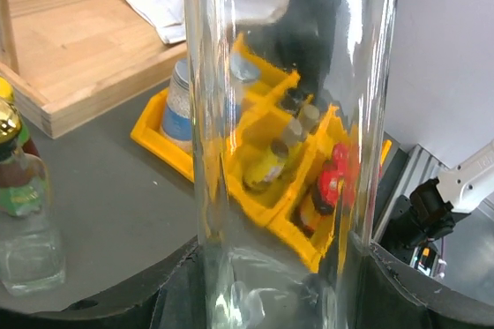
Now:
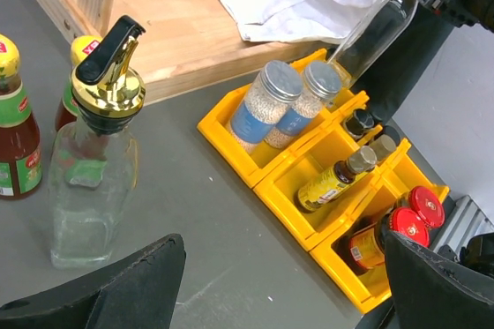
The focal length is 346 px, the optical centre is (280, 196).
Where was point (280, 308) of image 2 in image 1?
hidden
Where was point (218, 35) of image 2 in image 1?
[138, 44]
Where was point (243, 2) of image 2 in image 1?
[157, 6]
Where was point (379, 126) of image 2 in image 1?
[310, 98]
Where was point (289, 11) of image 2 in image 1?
hidden
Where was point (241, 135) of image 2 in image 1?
[174, 135]
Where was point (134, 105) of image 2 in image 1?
[13, 127]
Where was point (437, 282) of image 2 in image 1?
on the gripper
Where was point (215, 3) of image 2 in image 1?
[129, 12]
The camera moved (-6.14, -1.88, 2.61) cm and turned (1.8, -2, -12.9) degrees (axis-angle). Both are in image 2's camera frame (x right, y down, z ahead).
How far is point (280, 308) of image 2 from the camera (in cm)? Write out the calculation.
Same point in image 1: hidden, so can't triangulate
Depth: about 46.1 cm
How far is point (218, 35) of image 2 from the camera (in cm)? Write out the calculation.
Same point in image 1: (138, 44)
Lens distortion: small
Corrected for the turn = (138, 44) rotated by (-1.8, 2, 12.9) degrees = (189, 33)
Parallax in x = 189 - 218 = -29 px
Pixels from centre = 189 - 280 = -91 px
Depth = (focal length * move right - pixels from centre * move ahead) / parallax = (346 * (-6.14) - (-91) * 2.61) / (-29) = (-2124.44 - (-237.51)) / (-29) = -1886.93 / (-29) = 65.1 cm
